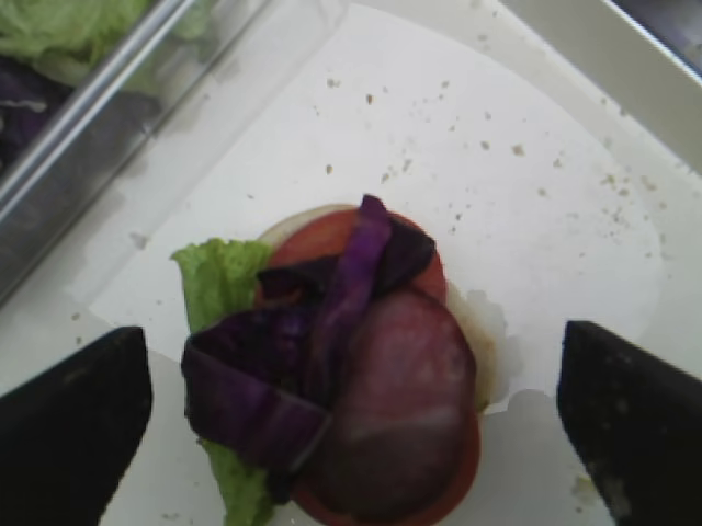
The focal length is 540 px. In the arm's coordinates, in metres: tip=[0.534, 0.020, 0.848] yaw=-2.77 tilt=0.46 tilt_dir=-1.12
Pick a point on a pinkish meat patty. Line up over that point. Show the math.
Pinkish meat patty: at (400, 411)
Where the gripper would land: (359, 348)
Gap right in the image ≈ 0.011 m
Gap up in the image ≈ -0.016 m
Image right, in the arm's axes = (cos(yaw), sin(yaw)) = (cos(-2.77), sin(-2.77)) = (-0.932, -0.363)
Image up, in the arm's axes = (-sin(yaw), cos(yaw)) = (0.363, -0.932)
Move = gap right × image right + gap up × image up = 0.011 × (-0.932, -0.363) + (-0.016) × (0.363, -0.932) = (-0.016, 0.011) m
Goal = tip + move = (0.534, 0.020) + (-0.016, 0.011) = (0.518, 0.031) m
Length of the move = √((-0.016)² + 0.011²) = 0.019 m
Lined up already (within 0.02 m)? 0.019 < 0.02, so yes
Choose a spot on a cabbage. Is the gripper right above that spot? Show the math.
Cabbage: at (297, 351)
Where the gripper would land: (359, 348)
Gap right in the image ≈ -0.014 m
Gap up in the image ≈ 0.001 m
Image right, in the arm's axes = (cos(yaw), sin(yaw)) = (cos(-2.77), sin(-2.77)) = (-0.932, -0.363)
Image up, in the arm's axes = (-sin(yaw), cos(yaw)) = (0.363, -0.932)
Move = gap right × image right + gap up × image up = -0.014 × (-0.932, -0.363) + 0.001 × (0.363, -0.932) = (0.013, 0.004) m
Goal = tip + move = (0.534, 0.020) + (0.013, 0.004) = (0.547, 0.024) m
Length of the move = √(0.013² + 0.004²) = 0.014 m
Lined up (within 0.02 m)? 0.014 < 0.02, so yes
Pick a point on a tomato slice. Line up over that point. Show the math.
Tomato slice: at (422, 279)
Where the gripper would land: (359, 348)
Gap right in the image ≈ 0.018 m
Gap up in the image ≈ 0.019 m
Image right, in the arm's axes = (cos(yaw), sin(yaw)) = (cos(-2.77), sin(-2.77)) = (-0.932, -0.363)
Image up, in the arm's axes = (-sin(yaw), cos(yaw)) = (0.363, -0.932)
Move = gap right × image right + gap up × image up = 0.018 × (-0.932, -0.363) + 0.019 × (0.363, -0.932) = (-0.010, -0.024) m
Goal = tip + move = (0.534, 0.020) + (-0.010, -0.024) = (0.524, -0.004) m
Length of the move = √((-0.010)² + (-0.024)²) = 0.026 m
Lined up already (within 0.02 m)? 0.026 ≥ 0.02, so no
